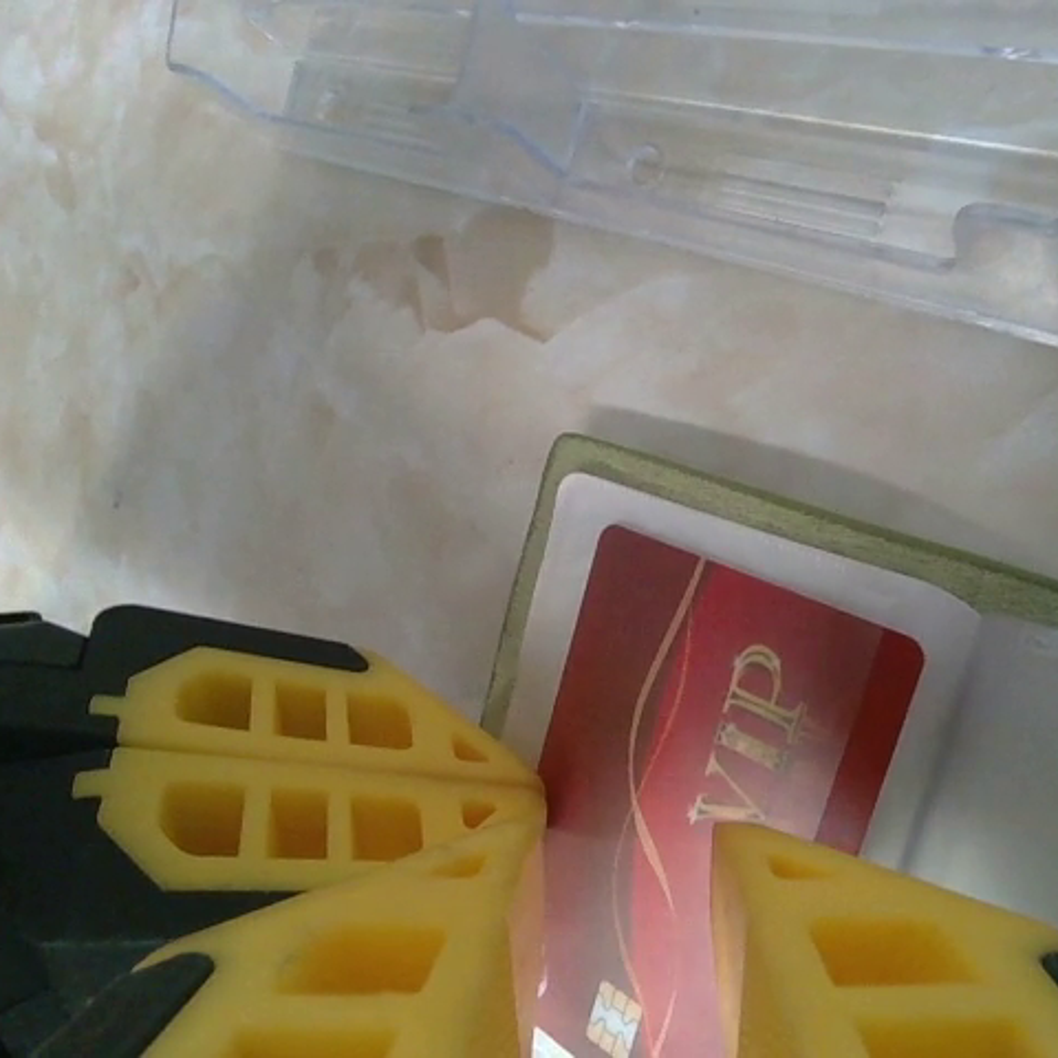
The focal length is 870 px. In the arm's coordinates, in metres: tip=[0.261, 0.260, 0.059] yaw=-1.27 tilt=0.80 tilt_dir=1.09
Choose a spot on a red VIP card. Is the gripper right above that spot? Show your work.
Red VIP card: at (724, 695)
Spot straight below the gripper: (771, 806)
Error right in the picture ≈ -0.007 m
Error up in the picture ≈ 0.016 m
Picture right, in the arm's axes = (cos(yaw), sin(yaw)) = (cos(-1.27), sin(-1.27)) = (0.296, -0.955)
Picture up, in the arm's axes = (-sin(yaw), cos(yaw)) = (0.955, 0.296)
Move = error right * picture right + error up * picture up = -0.007 * (0.296, -0.955) + 0.016 * (0.955, 0.296) = (0.013, 0.011) m
New position = tip + move = (0.261, 0.260) + (0.013, 0.011) = (0.274, 0.271) m
Length of the move = sqrt(0.013^2 + 0.011^2) = 0.017 m
Lined up (within 0.02 m)? 0.017 < 0.02, so yes
